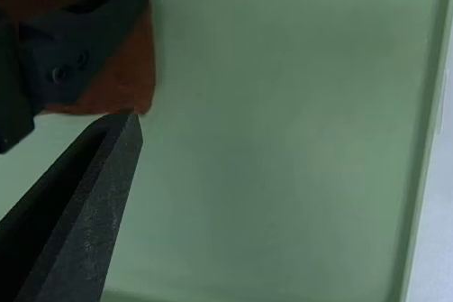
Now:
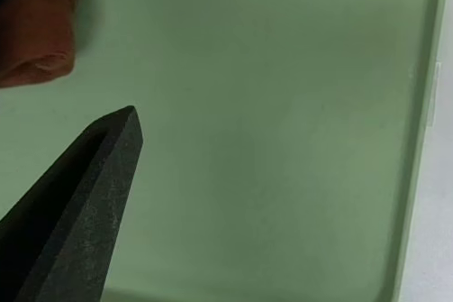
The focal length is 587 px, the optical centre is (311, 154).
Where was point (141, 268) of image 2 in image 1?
[149, 272]
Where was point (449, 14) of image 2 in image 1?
out of view
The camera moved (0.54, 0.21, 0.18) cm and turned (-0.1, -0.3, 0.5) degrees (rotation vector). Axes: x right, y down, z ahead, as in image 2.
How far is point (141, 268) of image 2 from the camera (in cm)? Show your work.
In image 1: (149, 272)
Lens distortion: small
Without the rotation = (149, 272) rotated by (0.1, 0.3, -0.5) degrees = (153, 272)
Parallax in x = 153 - 141 = 12 px
Pixels from centre = 153 - 311 = -158 px
Depth = (focal length * move right - pixels from centre * move ahead) / parallax = (587 * 0.54 - (-158) * 0.18) / 12 = (316.98 - (-28.44)) / 12 = 345.42 / 12 = 28.8 cm
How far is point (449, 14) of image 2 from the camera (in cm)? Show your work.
In image 1: out of view, so can't triangulate
Depth: about 27.2 cm
